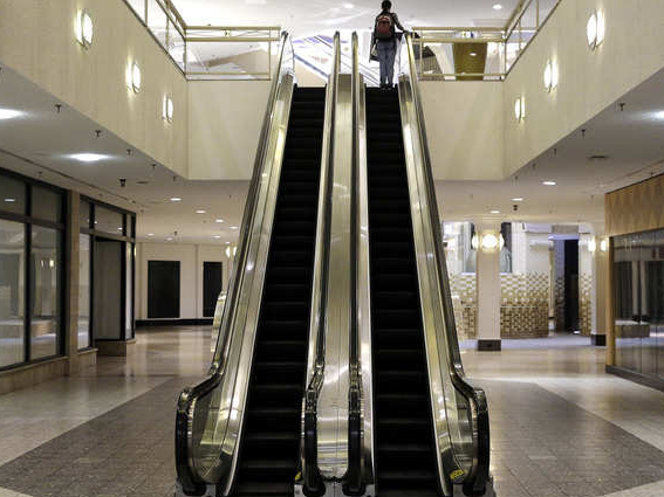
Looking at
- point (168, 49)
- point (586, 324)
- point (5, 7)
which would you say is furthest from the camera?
point (586, 324)

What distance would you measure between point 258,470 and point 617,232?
35.3 ft

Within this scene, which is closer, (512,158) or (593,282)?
(512,158)

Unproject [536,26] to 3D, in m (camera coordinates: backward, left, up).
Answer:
(-12.48, -3.12, 3.39)

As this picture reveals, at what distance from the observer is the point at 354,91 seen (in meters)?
11.5

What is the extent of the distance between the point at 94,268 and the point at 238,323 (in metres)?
11.3

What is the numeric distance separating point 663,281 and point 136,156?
27.6ft

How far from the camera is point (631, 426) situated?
31.2ft

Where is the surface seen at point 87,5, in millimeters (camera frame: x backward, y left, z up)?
(-9460, 2810, 2797)

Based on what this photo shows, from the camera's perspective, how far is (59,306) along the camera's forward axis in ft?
50.1

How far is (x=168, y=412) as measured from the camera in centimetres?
1040

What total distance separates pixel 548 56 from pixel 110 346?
40.6ft

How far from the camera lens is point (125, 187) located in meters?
15.9

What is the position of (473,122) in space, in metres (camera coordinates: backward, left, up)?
(-14.63, -2.53, 2.26)

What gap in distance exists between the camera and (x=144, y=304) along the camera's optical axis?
33.7 metres

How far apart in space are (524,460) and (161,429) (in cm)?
399

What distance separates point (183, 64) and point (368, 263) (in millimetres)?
8292

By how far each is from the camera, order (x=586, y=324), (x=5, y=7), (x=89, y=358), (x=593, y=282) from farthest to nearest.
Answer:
(x=586, y=324) → (x=593, y=282) → (x=89, y=358) → (x=5, y=7)

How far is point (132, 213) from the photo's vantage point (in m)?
20.7

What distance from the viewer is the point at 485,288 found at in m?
21.0

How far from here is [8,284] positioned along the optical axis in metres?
12.7

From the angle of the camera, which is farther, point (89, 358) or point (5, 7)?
point (89, 358)

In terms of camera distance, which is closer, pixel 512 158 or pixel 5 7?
pixel 5 7
